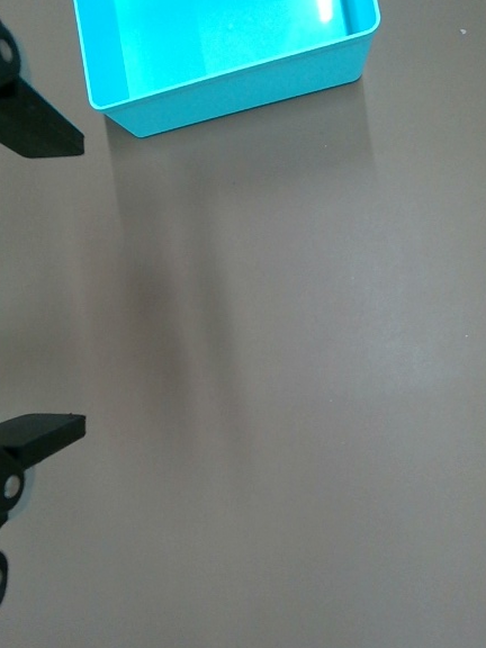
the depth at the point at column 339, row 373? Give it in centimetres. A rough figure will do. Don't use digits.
Fifty-three centimetres
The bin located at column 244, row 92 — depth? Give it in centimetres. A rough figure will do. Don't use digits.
Fifty centimetres
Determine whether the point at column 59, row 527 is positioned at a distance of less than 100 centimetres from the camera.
Yes
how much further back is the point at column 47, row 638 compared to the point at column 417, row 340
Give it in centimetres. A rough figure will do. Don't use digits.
Ten centimetres
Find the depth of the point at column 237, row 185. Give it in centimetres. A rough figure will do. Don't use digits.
Fifty-five centimetres
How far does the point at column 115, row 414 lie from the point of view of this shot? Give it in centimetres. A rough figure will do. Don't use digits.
Fifty-nine centimetres
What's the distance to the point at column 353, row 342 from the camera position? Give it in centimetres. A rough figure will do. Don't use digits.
Fifty-two centimetres
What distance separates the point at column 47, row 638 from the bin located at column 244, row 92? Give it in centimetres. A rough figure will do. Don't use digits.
Seventy-six centimetres
